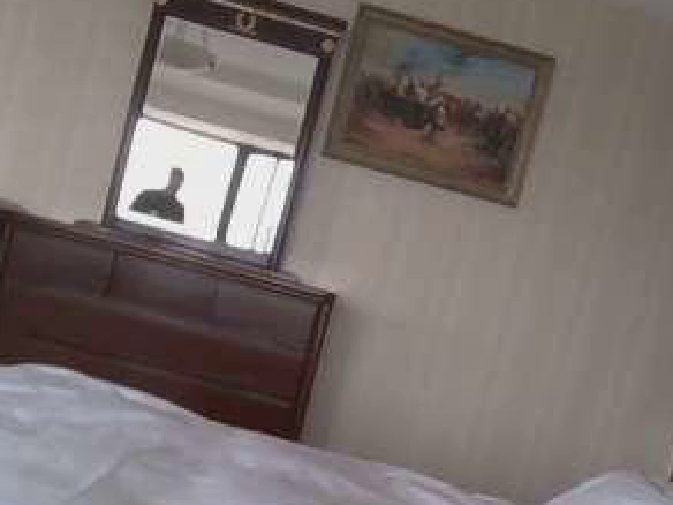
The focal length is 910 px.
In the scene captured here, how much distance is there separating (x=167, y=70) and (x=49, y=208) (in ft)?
2.298

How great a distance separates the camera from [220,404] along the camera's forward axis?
3155 millimetres

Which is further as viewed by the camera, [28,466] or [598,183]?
[598,183]

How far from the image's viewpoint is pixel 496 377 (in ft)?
11.980

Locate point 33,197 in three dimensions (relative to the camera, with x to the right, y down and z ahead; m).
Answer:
(-1.164, -0.204, 3.629)

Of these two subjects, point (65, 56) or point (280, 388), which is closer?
point (280, 388)

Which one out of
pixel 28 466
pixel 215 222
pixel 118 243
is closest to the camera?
pixel 28 466

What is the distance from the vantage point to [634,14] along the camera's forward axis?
370.4 cm

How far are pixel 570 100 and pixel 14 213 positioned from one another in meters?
2.140

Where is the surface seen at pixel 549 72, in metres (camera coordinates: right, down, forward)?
(0.852, -0.709, 3.680)

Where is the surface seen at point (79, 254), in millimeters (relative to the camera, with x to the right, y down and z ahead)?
(-864, 14, 3147)

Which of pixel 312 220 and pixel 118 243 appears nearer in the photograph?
pixel 118 243

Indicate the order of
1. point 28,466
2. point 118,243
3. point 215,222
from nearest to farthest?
point 28,466 < point 118,243 < point 215,222

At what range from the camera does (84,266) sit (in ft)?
10.325

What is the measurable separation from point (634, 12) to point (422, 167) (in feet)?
3.463

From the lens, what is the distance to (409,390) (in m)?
3.642

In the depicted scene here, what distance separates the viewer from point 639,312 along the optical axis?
3.670m

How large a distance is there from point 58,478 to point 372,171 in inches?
107.21

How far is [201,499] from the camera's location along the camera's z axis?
1121 mm

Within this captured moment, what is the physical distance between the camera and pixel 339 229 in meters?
3.657

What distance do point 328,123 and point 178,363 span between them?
113.7cm

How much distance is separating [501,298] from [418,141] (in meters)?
0.707

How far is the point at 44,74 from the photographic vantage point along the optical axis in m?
3.643
